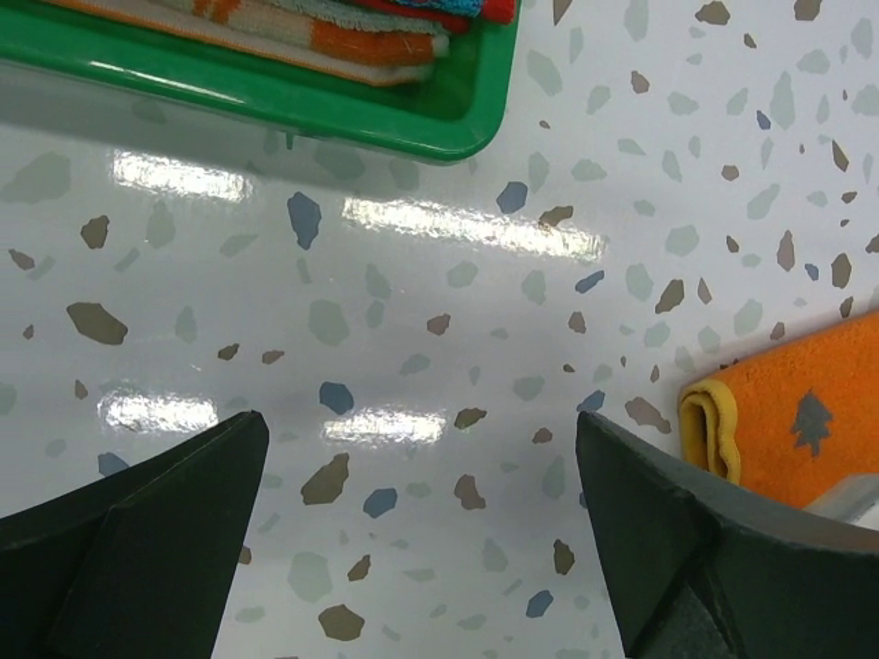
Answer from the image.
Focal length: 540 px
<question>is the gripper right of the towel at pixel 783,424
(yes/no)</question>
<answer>No.</answer>
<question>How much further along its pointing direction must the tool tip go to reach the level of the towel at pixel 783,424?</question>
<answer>6.4cm.</answer>
